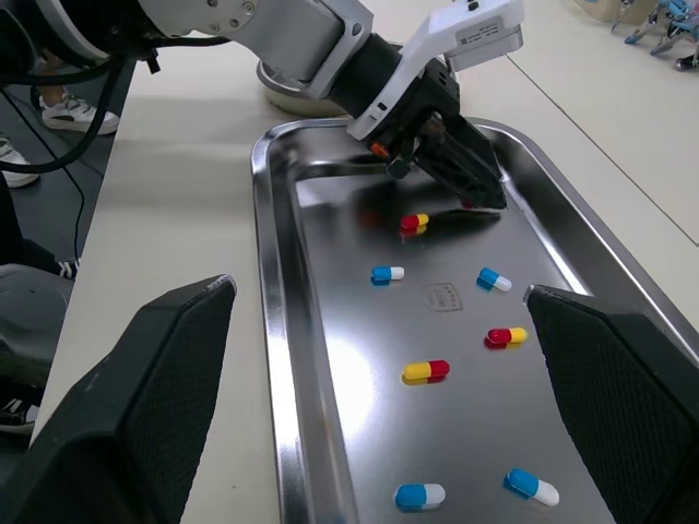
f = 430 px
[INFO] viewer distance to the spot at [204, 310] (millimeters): 82
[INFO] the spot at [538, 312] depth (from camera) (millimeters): 94
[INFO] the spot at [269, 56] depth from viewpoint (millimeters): 247
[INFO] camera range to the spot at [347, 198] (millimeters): 287
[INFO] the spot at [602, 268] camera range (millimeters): 244
